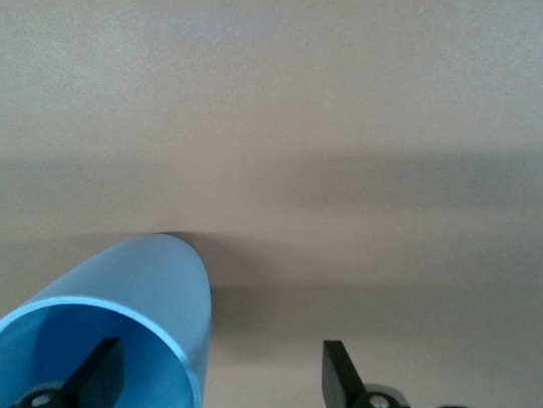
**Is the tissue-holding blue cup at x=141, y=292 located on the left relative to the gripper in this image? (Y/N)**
Y.

